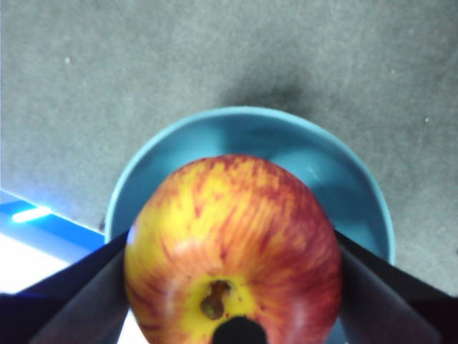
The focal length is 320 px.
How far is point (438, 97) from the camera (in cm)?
16.7
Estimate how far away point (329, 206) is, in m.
0.17
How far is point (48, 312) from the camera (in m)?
0.07
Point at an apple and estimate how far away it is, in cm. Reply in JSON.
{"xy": [232, 239], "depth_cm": 8.2}
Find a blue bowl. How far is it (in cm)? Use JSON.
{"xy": [274, 135], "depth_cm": 15.4}
